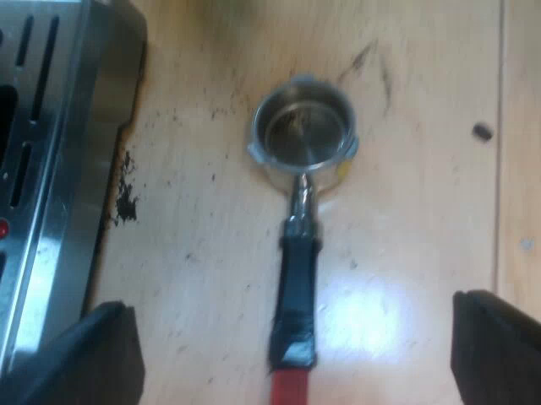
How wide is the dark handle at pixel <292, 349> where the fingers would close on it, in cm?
about 2.0 cm

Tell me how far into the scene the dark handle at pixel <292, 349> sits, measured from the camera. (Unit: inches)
about 10.7 in

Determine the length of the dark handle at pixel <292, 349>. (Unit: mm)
about 71 mm

